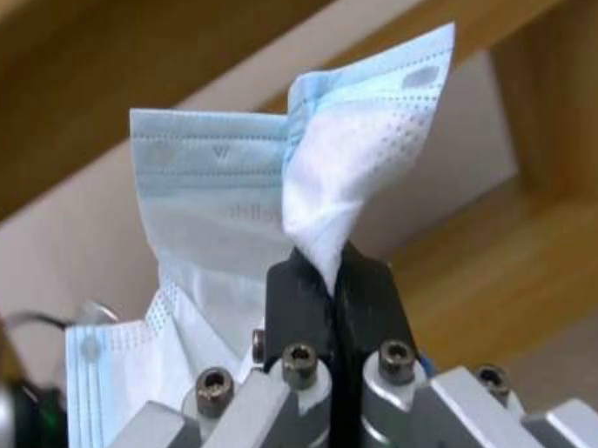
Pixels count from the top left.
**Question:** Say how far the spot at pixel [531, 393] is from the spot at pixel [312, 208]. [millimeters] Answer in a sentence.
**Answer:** Going straight from the spot at pixel [531, 393] to the spot at pixel [312, 208] covers 670 millimetres.

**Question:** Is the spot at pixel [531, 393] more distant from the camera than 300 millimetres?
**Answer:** Yes.

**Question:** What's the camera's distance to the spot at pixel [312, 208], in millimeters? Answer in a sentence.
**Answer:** The camera is separated from the spot at pixel [312, 208] by 131 millimetres.

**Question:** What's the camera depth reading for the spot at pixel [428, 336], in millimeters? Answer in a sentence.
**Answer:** Seen from the camera, the spot at pixel [428, 336] lies at a depth of 738 millimetres.

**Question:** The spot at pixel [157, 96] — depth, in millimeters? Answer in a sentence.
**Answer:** The range from the camera to the spot at pixel [157, 96] is 730 millimetres.

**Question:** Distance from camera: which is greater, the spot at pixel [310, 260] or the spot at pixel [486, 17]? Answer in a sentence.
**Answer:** In terms of distance to the camera, between the spot at pixel [310, 260] and the spot at pixel [486, 17] the larger belongs to the spot at pixel [486, 17].

